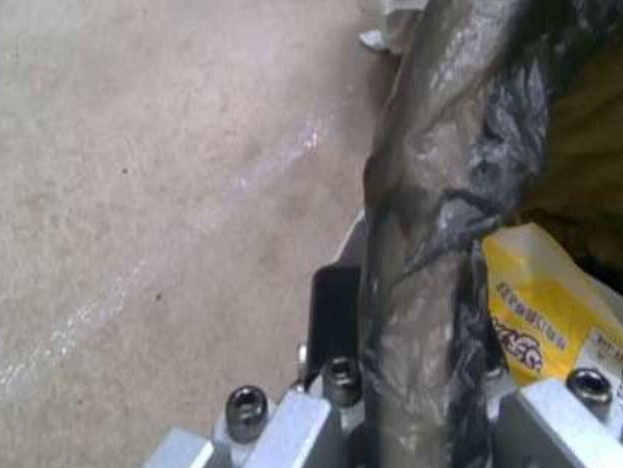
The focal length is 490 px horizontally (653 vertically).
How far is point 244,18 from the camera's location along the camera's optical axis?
0.924 metres

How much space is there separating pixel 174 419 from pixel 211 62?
0.490 m

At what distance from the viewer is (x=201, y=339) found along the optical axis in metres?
0.548

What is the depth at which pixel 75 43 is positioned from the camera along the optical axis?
842 millimetres

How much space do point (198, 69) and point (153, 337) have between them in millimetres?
400

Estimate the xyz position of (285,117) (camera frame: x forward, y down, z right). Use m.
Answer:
(0.769, -0.135, -0.040)

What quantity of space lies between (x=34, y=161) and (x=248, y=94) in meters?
0.308

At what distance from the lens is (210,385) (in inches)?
20.45

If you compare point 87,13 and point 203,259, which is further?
point 87,13

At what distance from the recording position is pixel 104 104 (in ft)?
2.491

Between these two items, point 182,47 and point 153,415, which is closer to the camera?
point 153,415

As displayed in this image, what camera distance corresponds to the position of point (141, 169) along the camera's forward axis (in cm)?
68.7

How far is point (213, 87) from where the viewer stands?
0.802 metres

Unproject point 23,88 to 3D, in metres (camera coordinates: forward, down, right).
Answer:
(0.765, -0.164, -0.432)

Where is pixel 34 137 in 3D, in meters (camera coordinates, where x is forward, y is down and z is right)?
(0.708, -0.101, -0.384)

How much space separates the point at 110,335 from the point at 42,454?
10.7cm

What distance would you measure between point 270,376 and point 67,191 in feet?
1.105

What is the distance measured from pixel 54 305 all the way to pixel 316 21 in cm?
59.5

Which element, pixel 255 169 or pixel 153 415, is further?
pixel 255 169

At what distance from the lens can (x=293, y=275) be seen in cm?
60.3

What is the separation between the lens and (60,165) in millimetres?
681
